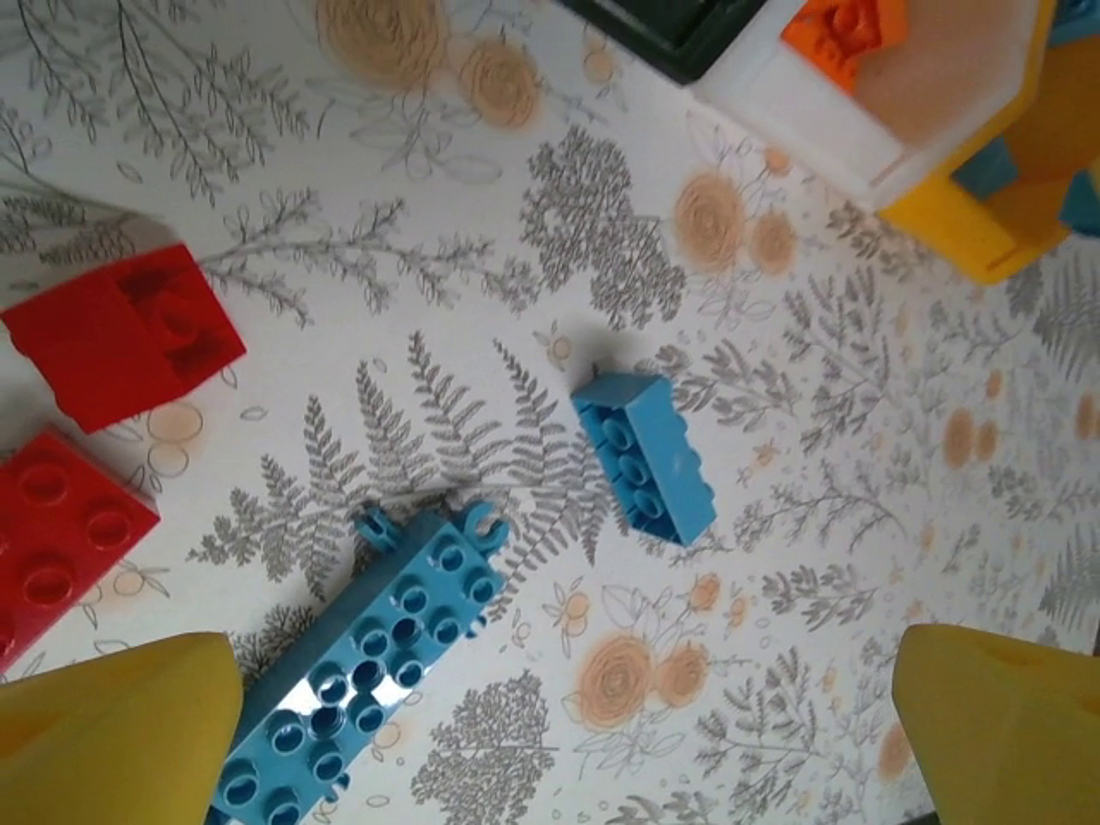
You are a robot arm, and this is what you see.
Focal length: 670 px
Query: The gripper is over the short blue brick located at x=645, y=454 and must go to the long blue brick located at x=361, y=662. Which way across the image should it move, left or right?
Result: left
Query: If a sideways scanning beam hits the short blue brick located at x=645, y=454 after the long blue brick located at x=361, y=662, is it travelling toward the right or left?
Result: right
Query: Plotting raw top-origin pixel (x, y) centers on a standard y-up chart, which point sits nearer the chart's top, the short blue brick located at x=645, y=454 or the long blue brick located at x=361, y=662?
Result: the long blue brick
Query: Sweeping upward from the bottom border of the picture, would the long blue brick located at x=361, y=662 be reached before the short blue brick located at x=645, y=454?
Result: yes
